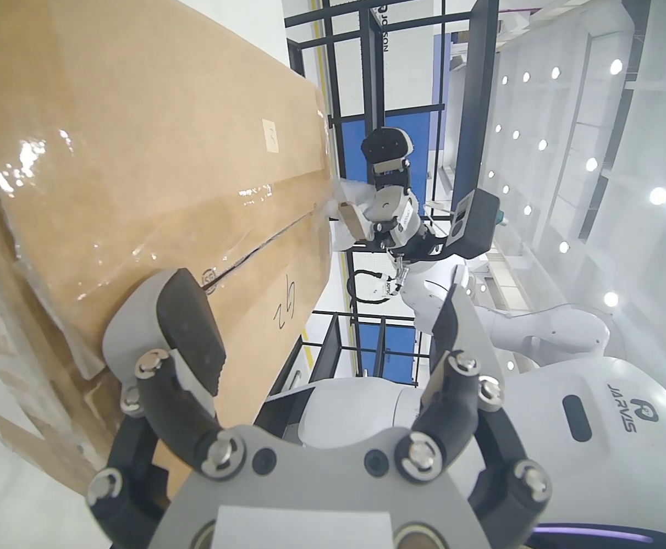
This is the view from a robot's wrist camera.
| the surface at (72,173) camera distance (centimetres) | 7.4 |
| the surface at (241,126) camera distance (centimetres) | 15.0 |
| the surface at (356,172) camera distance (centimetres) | 302.3 |
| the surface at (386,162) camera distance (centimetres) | 33.1 |
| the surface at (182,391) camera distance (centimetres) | 7.0 |
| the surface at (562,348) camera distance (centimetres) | 49.2 |
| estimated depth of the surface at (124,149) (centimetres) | 9.1 |
